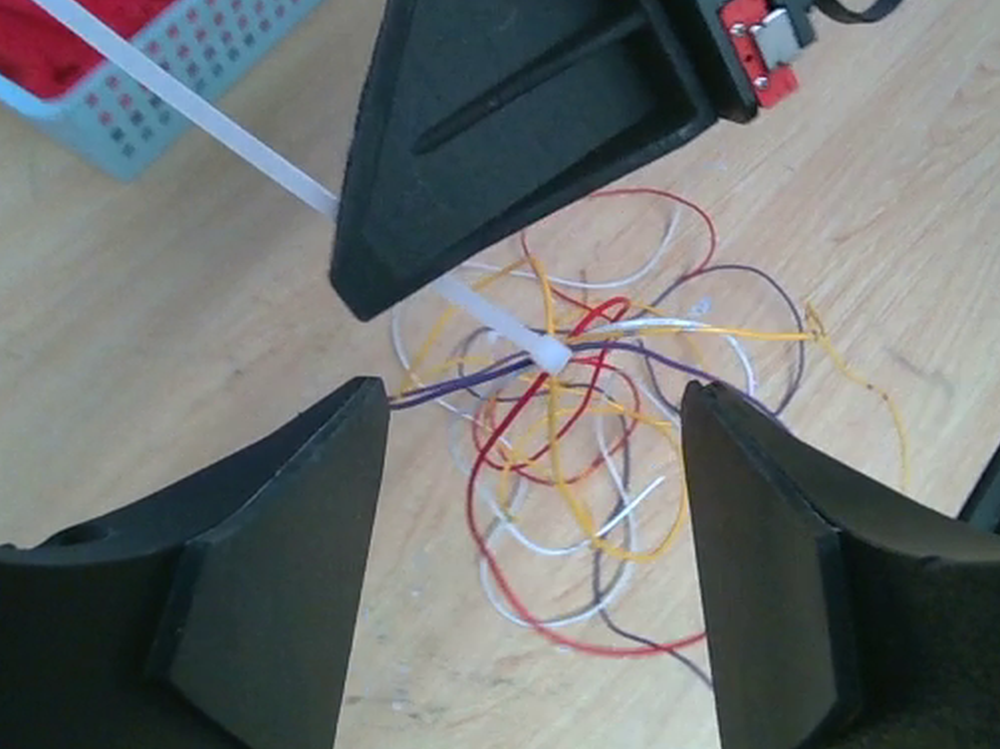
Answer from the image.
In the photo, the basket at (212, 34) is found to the left of the gripper.
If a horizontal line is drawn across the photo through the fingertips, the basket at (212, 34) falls above it.
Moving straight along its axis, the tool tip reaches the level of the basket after 34.1 centimetres.
